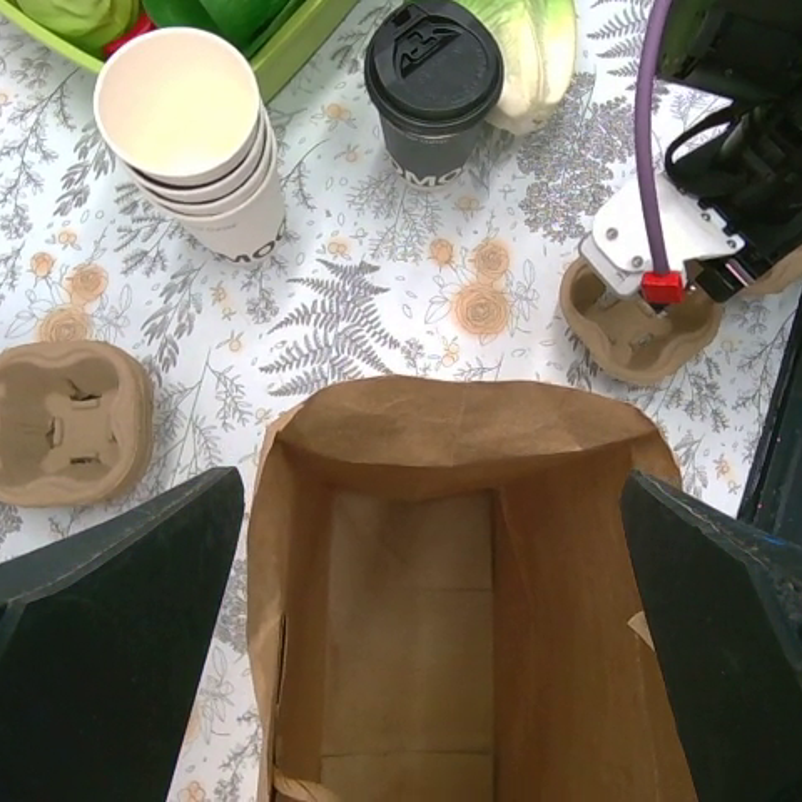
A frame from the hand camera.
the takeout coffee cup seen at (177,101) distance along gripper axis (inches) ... 10.7
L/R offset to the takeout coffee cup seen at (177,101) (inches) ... 5.6 left
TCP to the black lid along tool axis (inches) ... 13.7
